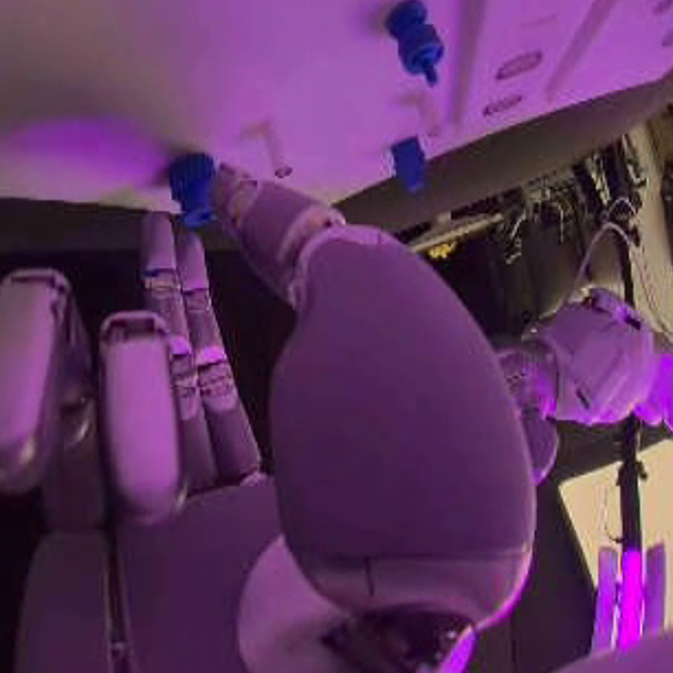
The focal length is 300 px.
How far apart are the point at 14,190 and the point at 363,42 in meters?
0.135

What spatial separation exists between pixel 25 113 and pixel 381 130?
0.162 m

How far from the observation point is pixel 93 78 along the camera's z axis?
1.85 inches

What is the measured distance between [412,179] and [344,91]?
0.274ft

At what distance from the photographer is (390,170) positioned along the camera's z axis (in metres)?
0.220

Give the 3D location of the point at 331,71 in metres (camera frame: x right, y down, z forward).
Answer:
(0.002, -0.077, 0.092)

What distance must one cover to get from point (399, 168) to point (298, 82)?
10.2 centimetres

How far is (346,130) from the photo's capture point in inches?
5.45

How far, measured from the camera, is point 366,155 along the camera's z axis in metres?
0.177

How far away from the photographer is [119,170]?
87mm

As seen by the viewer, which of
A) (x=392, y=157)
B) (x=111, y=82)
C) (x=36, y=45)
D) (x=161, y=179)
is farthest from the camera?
(x=392, y=157)

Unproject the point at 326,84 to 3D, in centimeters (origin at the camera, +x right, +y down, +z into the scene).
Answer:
(0.0, -7.7, 9.8)

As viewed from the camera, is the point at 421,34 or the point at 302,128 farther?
the point at 302,128

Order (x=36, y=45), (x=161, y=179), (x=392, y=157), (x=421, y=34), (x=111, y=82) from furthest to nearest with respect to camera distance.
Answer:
(x=392, y=157), (x=161, y=179), (x=421, y=34), (x=111, y=82), (x=36, y=45)

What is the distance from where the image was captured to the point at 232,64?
70mm

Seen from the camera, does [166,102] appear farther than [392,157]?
No

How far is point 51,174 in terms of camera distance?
0.217 ft

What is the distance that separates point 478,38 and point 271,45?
0.263 ft

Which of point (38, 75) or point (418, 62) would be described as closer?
point (38, 75)

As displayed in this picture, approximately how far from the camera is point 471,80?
0.112 meters

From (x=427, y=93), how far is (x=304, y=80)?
7.1cm

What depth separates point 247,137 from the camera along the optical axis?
110mm

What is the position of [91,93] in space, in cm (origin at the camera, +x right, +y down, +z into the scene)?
(-6.4, -5.4, 5.0)
